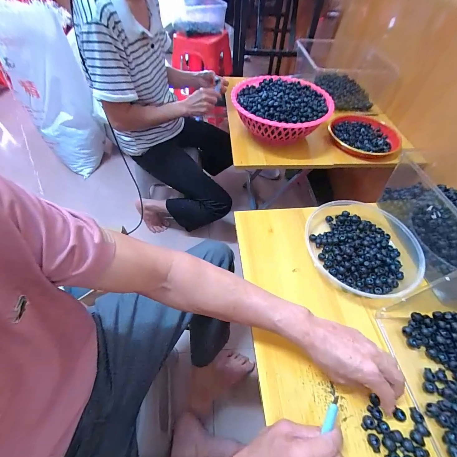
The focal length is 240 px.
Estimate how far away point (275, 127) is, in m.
0.69
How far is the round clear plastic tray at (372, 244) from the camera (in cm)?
49.5
